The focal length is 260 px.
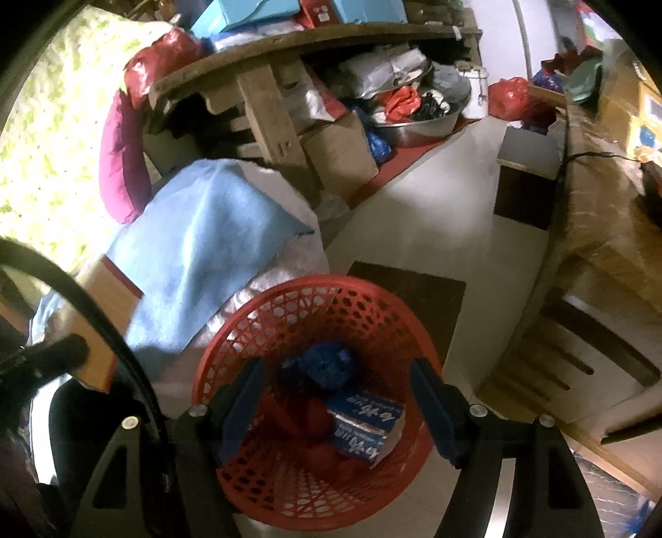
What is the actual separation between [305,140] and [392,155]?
1.806 feet

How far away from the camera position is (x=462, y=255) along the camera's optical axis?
0.643 metres

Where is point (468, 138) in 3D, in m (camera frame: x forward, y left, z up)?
(1.024, -0.699, 0.806)

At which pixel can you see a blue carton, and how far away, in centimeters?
(364, 422), 23.0 centimeters

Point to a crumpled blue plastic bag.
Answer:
(327, 366)

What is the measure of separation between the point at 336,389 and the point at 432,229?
62.4cm

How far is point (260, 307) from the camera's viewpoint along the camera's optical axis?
27.4 cm

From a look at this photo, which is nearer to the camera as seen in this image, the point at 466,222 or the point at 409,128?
the point at 466,222

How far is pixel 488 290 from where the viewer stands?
1.820ft

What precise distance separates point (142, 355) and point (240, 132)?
824 mm

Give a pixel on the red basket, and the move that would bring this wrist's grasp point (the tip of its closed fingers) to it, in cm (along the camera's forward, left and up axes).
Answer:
[315,290], offset (14.2, 2.3, 3.8)

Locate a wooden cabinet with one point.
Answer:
(600, 248)

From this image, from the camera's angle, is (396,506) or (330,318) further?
(396,506)

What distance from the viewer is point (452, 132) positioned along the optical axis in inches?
42.16

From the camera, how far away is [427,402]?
0.090 m

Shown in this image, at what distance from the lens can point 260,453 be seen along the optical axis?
231 millimetres

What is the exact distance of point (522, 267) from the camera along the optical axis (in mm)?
546

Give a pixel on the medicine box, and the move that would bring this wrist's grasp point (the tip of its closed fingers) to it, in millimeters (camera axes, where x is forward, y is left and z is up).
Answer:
(118,299), offset (-7, 144, 31)

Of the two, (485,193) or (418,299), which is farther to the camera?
(485,193)

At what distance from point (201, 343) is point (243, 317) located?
2.64 inches

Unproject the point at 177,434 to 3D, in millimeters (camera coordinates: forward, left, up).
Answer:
(60, 50, -45)

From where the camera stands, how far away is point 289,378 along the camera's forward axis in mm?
289
